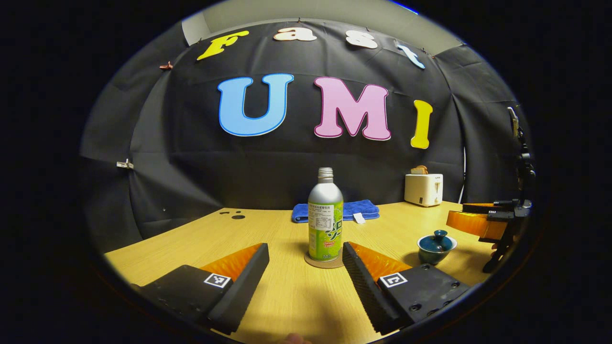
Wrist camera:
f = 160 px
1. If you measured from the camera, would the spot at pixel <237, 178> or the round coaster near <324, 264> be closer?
round coaster near <324, 264>
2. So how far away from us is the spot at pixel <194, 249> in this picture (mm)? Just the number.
259
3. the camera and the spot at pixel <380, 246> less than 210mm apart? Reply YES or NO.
NO
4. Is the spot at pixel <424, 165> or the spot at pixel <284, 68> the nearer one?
spot at pixel <284, 68>
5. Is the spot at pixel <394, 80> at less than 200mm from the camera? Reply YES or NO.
NO
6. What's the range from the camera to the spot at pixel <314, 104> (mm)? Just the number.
557
